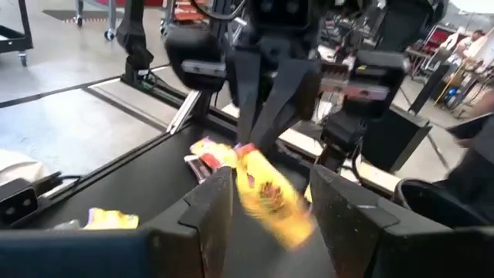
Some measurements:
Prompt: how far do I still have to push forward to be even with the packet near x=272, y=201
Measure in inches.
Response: approximately 0.9 in

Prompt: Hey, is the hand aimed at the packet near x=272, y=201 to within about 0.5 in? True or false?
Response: false

